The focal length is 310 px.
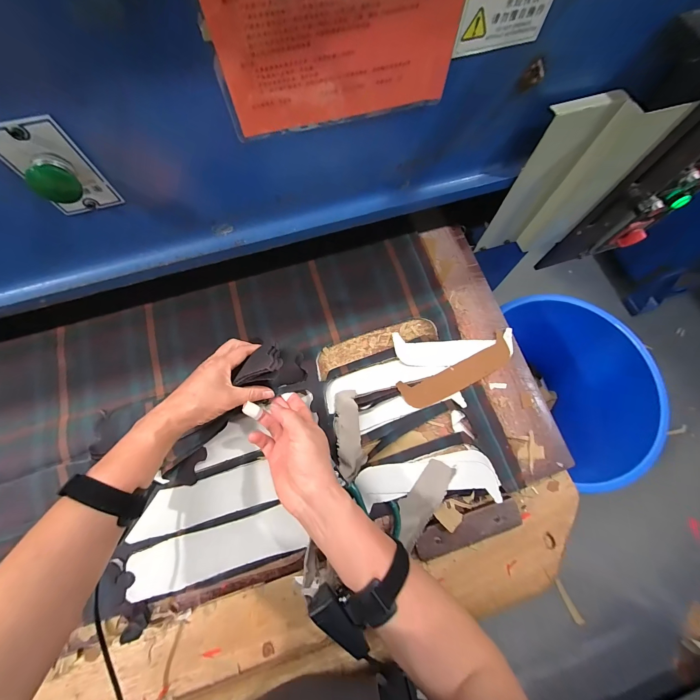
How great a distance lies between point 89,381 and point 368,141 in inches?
20.19

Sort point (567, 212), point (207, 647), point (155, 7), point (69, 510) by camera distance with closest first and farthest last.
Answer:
point (155, 7) < point (69, 510) < point (207, 647) < point (567, 212)

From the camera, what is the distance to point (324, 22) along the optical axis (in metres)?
0.245

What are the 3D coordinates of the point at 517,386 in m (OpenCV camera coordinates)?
(0.262, 0.057, 0.480)

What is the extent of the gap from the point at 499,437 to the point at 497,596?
21.6cm

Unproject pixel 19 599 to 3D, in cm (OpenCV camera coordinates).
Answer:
(-25.5, 19.2, 23.7)

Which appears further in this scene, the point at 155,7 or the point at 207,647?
the point at 207,647

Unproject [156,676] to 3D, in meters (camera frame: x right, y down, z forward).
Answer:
(-0.246, 0.414, 0.389)

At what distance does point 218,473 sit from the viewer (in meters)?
0.432

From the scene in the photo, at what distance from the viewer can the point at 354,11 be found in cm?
24.4

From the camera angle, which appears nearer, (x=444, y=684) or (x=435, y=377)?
(x=444, y=684)

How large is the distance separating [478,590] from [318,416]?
32.6 cm

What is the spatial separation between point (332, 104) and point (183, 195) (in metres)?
0.194

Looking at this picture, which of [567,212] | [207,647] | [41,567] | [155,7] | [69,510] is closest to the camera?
[155,7]

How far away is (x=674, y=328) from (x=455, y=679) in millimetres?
1890

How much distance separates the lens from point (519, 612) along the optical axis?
133.8cm

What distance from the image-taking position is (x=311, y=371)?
0.463 metres

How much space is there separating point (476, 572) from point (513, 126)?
1.957ft

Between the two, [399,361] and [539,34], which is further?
[399,361]

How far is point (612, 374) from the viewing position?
3.284 ft

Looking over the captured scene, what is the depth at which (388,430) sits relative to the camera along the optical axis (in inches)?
17.47

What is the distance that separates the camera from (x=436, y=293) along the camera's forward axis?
1.645 feet

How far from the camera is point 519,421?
46.3cm
